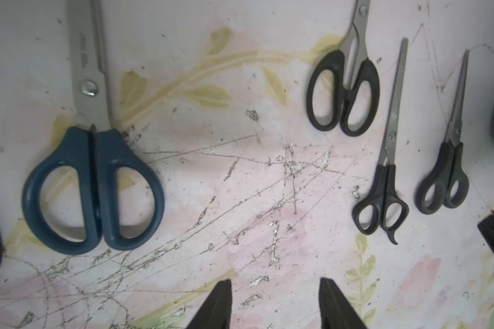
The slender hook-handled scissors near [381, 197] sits 13.5 cm from the gripper's fingertips.
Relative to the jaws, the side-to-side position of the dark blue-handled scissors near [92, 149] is 10.1 cm left.
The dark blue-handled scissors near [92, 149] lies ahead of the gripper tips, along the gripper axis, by 4.8 cm.
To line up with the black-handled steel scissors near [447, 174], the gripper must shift right.
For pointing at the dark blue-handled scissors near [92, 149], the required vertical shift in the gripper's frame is up.
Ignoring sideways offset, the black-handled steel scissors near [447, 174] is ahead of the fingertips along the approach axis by 11.8 cm.
